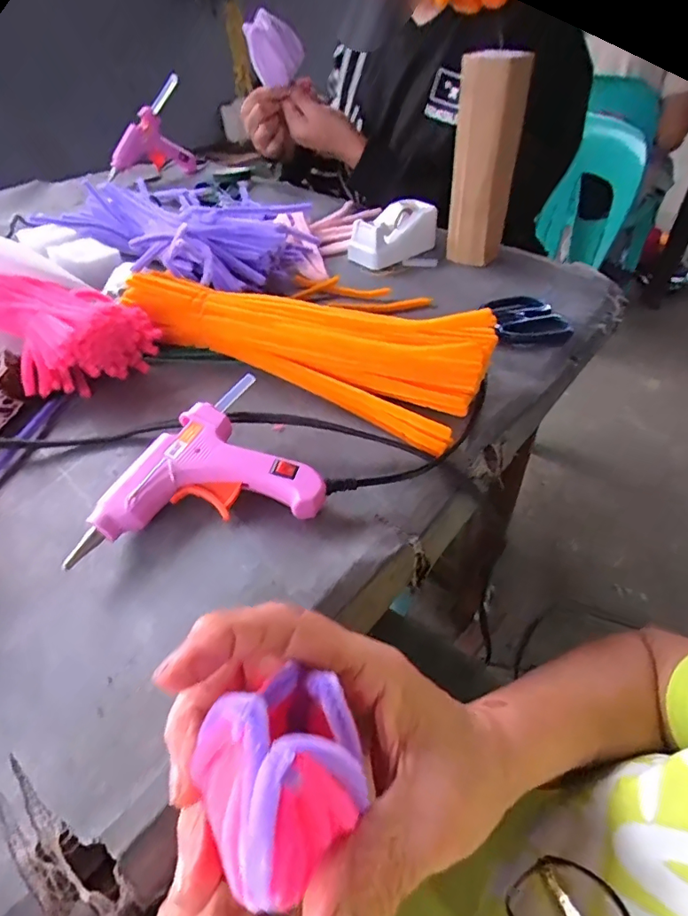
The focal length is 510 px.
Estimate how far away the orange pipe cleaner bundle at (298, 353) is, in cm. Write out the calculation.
Edges: (123, 298), (497, 344)
True span ~ 29.3 cm
Span in pixels = sqrt((497 - 123)**2 + (344 - 298)**2) = 377 px
Distance = focal length * true span / span in pixels = 510 * 29.3 / 377 = 39.6 cm
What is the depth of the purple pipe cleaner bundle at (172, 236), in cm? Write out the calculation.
Edges: (27, 223), (315, 238)
True span ~ 30.9 cm
Span in pixels = sqrt((315 - 27)**2 + (238 - 223)**2) = 288 px
Distance = focal length * true span / span in pixels = 510 * 30.9 / 288 = 54.7 cm
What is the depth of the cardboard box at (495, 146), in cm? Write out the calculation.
Edges: (498, 51), (479, 268)
True span ~ 21.8 cm
Span in pixels = sqrt((498 - 479)**2 + (268 - 51)**2) = 218 px
Distance = focal length * true span / span in pixels = 510 * 21.8 / 218 = 51.0 cm
